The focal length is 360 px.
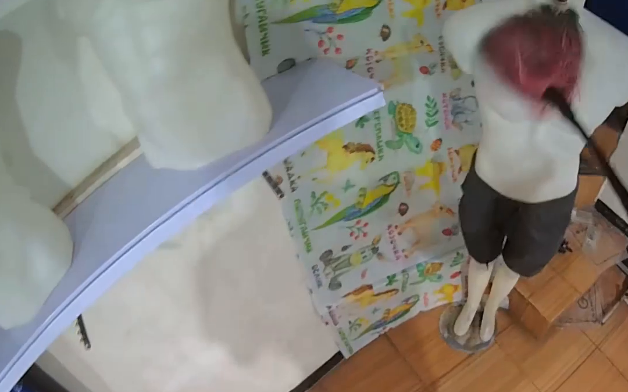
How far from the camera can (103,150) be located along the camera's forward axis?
0.776 m

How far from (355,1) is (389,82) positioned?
0.974ft

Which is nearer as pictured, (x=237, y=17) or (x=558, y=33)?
(x=558, y=33)

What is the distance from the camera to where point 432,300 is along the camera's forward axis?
1.529 metres

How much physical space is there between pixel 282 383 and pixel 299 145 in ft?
3.635

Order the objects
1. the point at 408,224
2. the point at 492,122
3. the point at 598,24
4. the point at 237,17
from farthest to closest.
the point at 408,224 → the point at 237,17 → the point at 492,122 → the point at 598,24

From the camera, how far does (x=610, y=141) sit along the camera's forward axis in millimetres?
1291

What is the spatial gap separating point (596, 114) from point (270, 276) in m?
1.038

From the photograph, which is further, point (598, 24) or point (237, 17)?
point (237, 17)

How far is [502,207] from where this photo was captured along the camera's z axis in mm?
786

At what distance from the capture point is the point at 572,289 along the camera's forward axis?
1241 mm

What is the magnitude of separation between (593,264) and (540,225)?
850mm

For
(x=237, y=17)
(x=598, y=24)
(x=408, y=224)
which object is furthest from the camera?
(x=408, y=224)

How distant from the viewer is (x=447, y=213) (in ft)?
4.534

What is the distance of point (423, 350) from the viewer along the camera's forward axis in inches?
57.81

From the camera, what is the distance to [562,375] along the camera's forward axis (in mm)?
1153

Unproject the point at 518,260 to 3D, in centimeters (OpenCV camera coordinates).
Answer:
(66.4, 19.9, 101.4)

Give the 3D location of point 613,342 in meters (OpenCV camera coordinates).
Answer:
(1.423, 0.675, 1.159)

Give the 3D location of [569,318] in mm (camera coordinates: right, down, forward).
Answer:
(1209, 565, 1312)

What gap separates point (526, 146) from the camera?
2.023ft

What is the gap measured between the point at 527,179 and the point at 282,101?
0.571 meters

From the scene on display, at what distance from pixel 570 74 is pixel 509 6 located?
175 millimetres

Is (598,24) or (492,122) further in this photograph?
(492,122)
